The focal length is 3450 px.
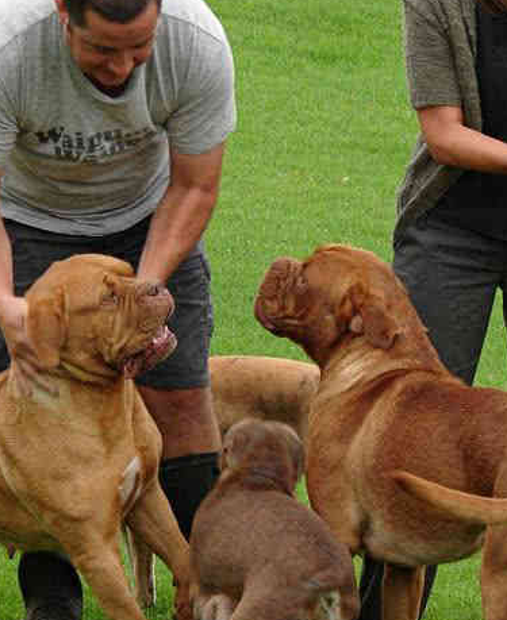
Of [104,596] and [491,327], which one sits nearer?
[104,596]

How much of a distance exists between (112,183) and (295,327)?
92 cm

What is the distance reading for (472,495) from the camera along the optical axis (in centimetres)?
1047

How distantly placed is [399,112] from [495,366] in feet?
42.6

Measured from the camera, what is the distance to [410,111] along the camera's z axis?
34543 mm

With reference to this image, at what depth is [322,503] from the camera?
1186 centimetres

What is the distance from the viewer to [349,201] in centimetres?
2821

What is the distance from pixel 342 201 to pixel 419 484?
18134mm

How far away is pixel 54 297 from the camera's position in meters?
11.5

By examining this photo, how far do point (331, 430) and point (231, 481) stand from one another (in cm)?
47

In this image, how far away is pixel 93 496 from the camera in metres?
11.9

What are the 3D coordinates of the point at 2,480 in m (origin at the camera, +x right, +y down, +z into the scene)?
(-0.89, 0.60, 12.20)

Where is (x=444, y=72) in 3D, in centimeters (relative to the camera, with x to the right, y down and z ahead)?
(66, -82, 1187)

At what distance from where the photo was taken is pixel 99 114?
1204cm

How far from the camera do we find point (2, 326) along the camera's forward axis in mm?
11830

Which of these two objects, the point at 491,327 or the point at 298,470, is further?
the point at 491,327

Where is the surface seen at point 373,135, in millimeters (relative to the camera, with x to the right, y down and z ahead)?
(1138, -1649, 32638)

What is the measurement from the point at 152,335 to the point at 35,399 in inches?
24.5

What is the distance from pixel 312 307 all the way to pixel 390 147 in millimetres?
19901

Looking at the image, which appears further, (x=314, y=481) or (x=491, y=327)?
(x=491, y=327)

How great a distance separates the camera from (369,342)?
1204 cm
